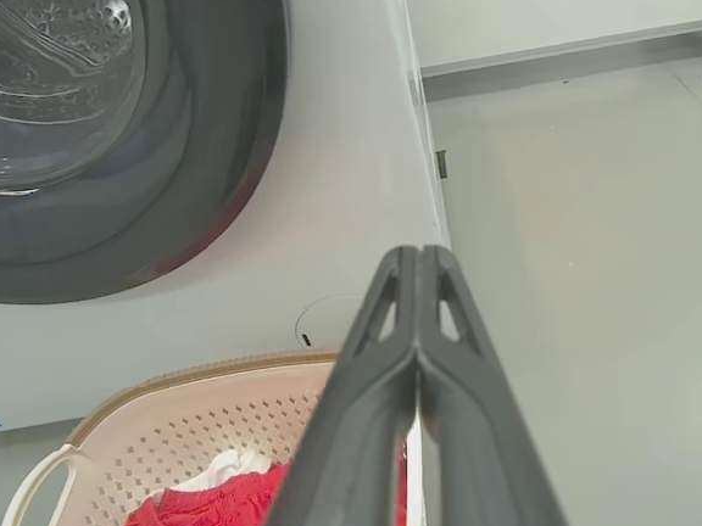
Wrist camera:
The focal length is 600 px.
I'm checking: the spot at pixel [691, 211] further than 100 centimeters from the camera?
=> no
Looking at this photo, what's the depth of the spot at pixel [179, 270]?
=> 55.7 centimeters or so.
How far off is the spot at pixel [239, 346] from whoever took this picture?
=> Estimated at 61.9 centimeters.
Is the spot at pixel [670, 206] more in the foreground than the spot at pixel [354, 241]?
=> no
